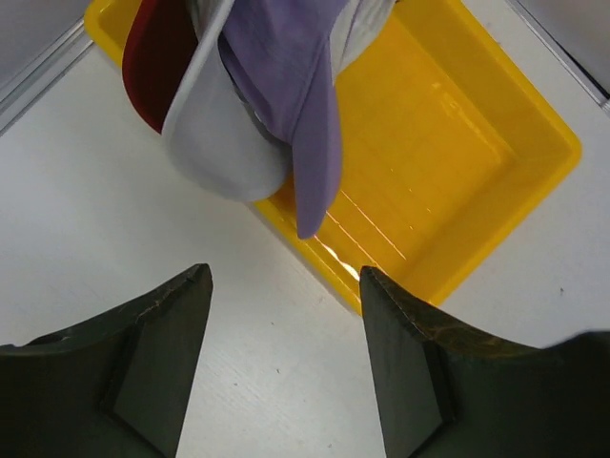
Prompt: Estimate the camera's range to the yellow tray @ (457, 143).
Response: approx. 381 mm

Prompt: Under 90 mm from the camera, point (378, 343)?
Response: no

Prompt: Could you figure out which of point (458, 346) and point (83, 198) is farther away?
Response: point (83, 198)

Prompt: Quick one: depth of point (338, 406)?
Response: approx. 378 mm

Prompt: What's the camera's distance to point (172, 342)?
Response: approx. 107 mm

